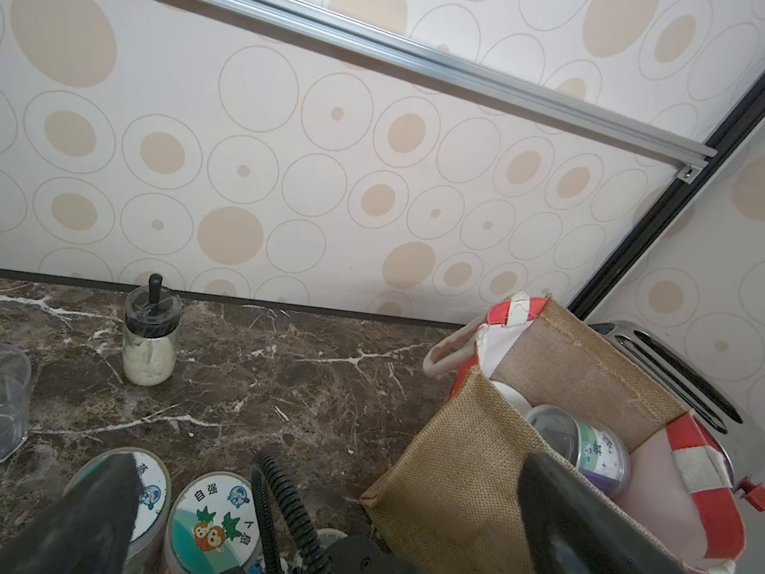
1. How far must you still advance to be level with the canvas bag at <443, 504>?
About 17.6 centimetres, forward only.
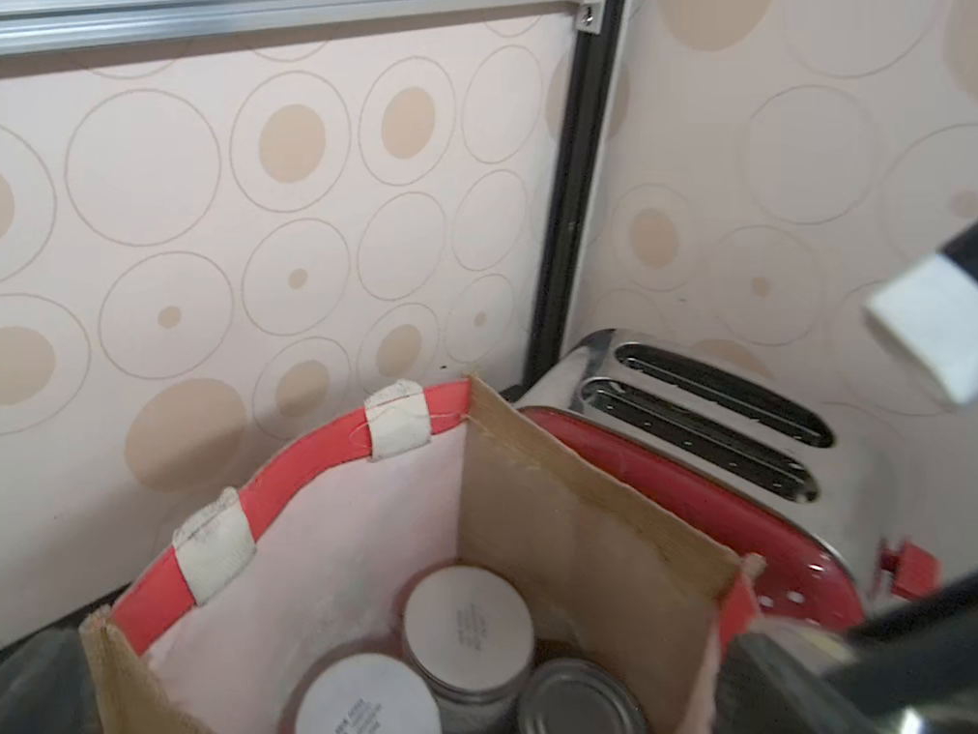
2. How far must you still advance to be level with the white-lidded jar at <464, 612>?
About 23.1 centimetres, forward only.
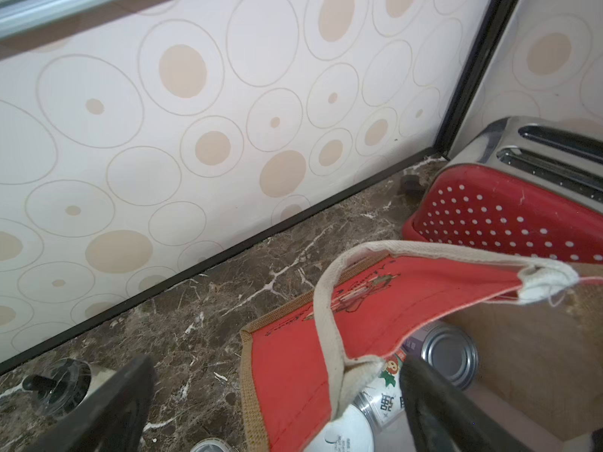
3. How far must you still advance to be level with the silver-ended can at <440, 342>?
About 16.0 centimetres, forward only.
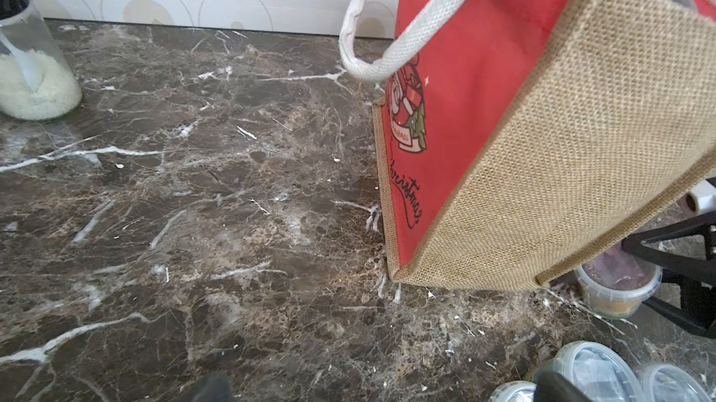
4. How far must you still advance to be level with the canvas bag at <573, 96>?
About 10.7 centimetres, forward only.
